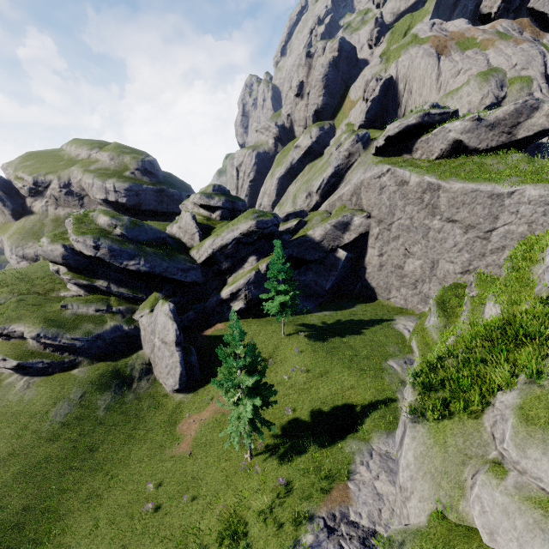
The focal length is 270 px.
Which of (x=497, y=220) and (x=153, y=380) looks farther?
(x=153, y=380)

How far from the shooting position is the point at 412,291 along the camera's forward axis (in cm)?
3409

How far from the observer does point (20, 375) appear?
27.8 m

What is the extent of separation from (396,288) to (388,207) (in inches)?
418

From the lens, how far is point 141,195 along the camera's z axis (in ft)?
170

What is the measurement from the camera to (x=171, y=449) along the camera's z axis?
72.6ft

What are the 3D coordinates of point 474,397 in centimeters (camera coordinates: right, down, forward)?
(732, 450, 1003)

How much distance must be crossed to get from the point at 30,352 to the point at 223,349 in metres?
24.3

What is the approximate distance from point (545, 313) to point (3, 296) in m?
50.8

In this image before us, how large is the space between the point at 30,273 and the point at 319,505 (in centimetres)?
4551

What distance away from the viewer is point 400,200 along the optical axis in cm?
3294

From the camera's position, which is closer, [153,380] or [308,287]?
[153,380]

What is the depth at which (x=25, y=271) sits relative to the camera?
39.2 m

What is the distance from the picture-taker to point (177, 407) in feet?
86.5

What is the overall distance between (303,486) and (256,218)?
26040mm

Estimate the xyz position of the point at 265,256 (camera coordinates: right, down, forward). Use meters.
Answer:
(-1.14, -2.22, 34.59)

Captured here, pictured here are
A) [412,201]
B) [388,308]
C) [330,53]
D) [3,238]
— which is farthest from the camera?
[330,53]

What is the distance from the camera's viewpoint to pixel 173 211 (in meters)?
56.9

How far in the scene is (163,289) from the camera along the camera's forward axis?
112 feet

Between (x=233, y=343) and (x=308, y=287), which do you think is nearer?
(x=233, y=343)

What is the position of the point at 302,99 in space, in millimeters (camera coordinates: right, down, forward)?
(7147, -44974, 70375)

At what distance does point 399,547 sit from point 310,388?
1567 centimetres

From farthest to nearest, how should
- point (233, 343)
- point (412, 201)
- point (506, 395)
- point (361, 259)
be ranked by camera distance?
point (361, 259)
point (412, 201)
point (233, 343)
point (506, 395)
